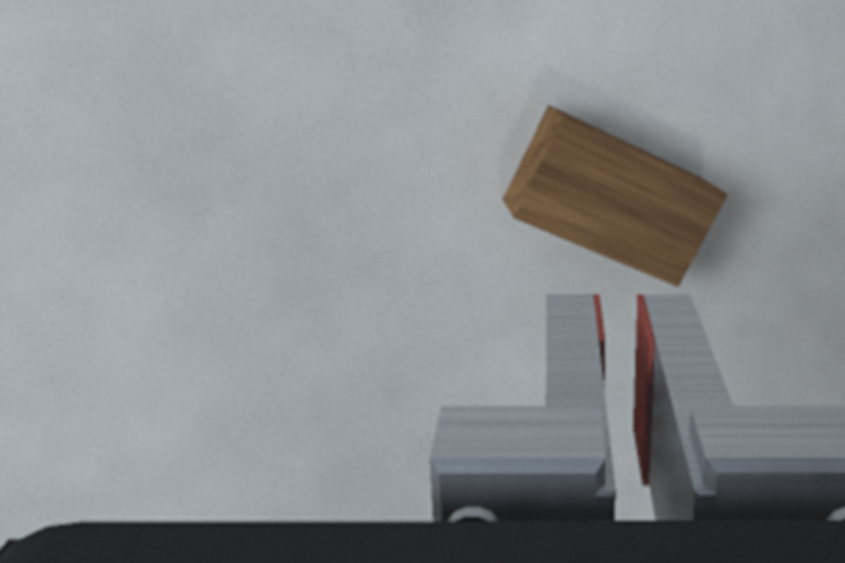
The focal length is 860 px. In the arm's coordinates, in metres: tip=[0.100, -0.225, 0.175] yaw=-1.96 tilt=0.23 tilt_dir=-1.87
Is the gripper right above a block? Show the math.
Block: at (612, 197)
Spot straight below the gripper: (511, 204)
Gap right in the picture ~ 0.021 m
Gap up in the picture ~ 0.004 m
Picture right, in the arm's axes = (cos(yaw), sin(yaw)) = (cos(-1.96), sin(-1.96)) = (-0.379, -0.925)
Picture up, in the arm's axes = (-sin(yaw), cos(yaw)) = (0.925, -0.379)
Move = gap right * picture right + gap up * picture up = 0.021 * (-0.379, -0.925) + 0.004 * (0.925, -0.379) = (-0.004, -0.021) m
New position = tip + move = (0.100, -0.225) + (-0.004, -0.021) = (0.096, -0.246) m
Distance to move = sqrt((-0.004)**2 + (-0.021)**2) = 0.021 m
Lined up (within 0.02 m)? 0.021 >= 0.02, so no
